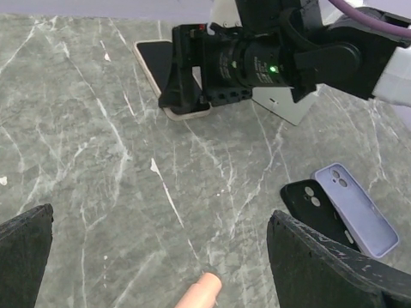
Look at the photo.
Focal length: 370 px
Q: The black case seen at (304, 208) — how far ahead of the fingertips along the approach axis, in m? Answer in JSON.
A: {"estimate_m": 0.213}
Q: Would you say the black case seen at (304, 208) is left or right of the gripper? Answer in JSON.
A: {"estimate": "right"}
